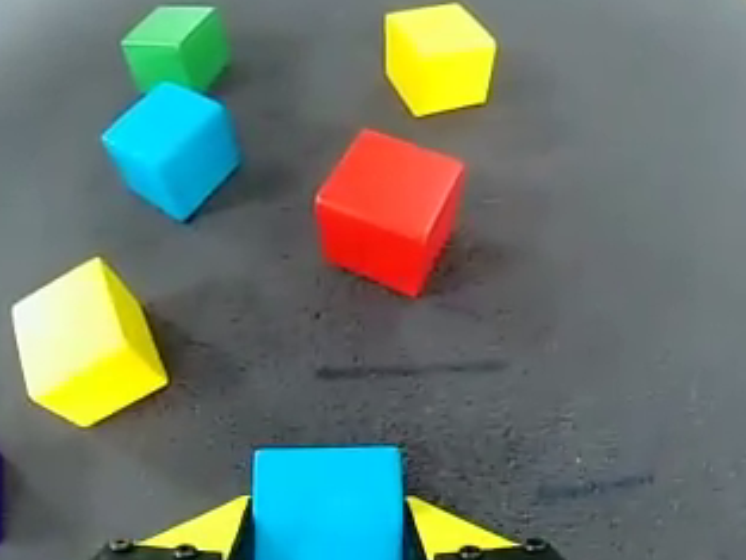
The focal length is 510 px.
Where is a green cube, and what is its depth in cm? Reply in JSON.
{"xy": [177, 46], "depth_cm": 16.1}
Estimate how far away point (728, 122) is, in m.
0.174
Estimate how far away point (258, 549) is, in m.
0.089
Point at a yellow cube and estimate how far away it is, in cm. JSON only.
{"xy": [89, 341], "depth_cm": 11.1}
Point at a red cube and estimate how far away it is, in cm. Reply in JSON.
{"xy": [392, 210], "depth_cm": 12.3}
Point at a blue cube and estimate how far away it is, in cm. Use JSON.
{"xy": [327, 520], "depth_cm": 9.2}
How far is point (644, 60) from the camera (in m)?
0.191
